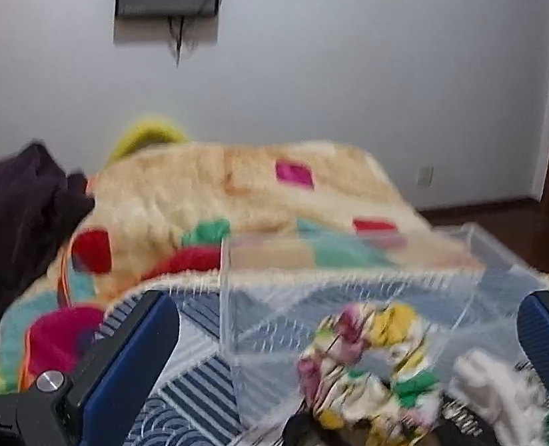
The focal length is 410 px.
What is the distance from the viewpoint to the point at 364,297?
0.404 m

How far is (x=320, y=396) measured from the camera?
0.201 m

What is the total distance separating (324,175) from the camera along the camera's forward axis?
0.905 metres

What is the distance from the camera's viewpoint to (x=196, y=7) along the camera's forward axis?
51.94 inches

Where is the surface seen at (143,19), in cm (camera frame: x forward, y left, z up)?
(135.5, 52.3, 73.6)

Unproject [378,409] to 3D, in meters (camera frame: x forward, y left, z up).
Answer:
(0.192, -0.049, -0.098)

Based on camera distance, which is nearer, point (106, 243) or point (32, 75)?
point (106, 243)

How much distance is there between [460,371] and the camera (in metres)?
0.227

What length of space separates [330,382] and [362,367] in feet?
0.068

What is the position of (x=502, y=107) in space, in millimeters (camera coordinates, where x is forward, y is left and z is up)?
(1861, -1189, 603)

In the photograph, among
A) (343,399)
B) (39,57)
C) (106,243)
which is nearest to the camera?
(343,399)

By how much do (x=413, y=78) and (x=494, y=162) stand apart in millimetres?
734

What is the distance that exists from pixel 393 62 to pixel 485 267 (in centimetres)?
151.4

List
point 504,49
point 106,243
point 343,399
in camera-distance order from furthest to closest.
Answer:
point 504,49 > point 106,243 > point 343,399

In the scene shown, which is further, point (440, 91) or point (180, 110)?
point (440, 91)

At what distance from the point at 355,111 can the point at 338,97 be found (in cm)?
10.2

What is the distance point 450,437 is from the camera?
17.8cm

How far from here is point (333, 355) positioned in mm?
211

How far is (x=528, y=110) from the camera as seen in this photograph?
1.910m

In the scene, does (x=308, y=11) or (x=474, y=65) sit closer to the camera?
(x=308, y=11)

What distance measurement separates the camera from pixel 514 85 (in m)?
1.827

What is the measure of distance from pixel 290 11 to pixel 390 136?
2.377 feet

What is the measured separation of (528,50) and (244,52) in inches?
60.18
